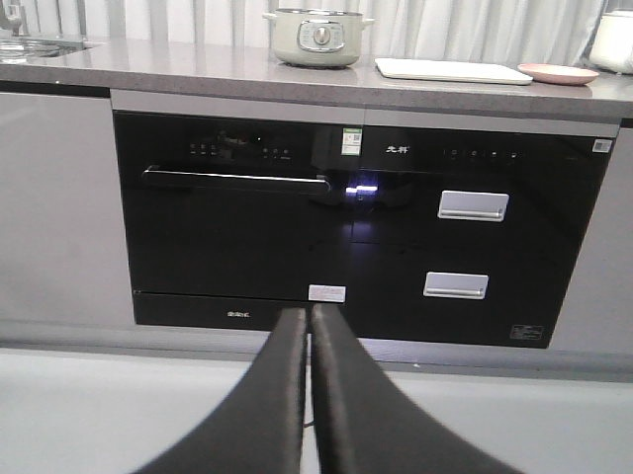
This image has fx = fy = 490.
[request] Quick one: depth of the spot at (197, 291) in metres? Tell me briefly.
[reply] In camera coordinates, the spot at (197, 291) has a depth of 1.34 m.
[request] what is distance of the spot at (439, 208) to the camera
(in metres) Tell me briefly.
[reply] The spot at (439, 208) sits 1.24 m from the camera.
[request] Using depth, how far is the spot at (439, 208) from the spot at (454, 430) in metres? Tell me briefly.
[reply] The spot at (439, 208) and the spot at (454, 430) sit about 0.57 m from each other.
